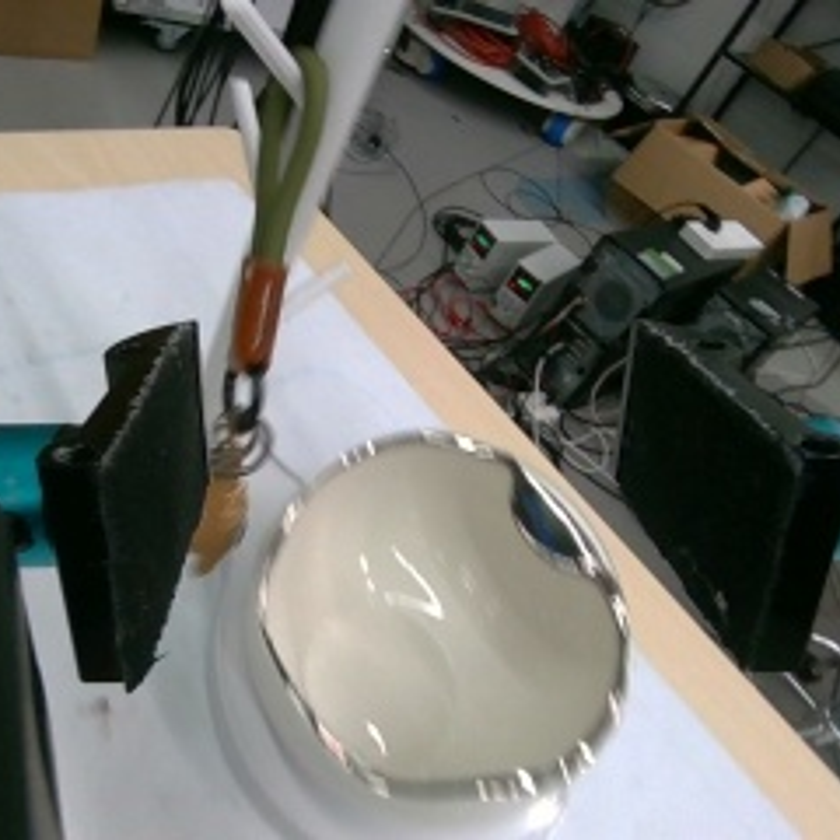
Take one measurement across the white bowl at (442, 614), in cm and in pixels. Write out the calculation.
Actual size ≈ 12.2 cm
Opposite edges: (260, 617), (624, 617)
Size in pixels = 624 - 260 = 364 px
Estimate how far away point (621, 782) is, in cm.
34.1
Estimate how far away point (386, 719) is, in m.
0.304
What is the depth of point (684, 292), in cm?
144.5
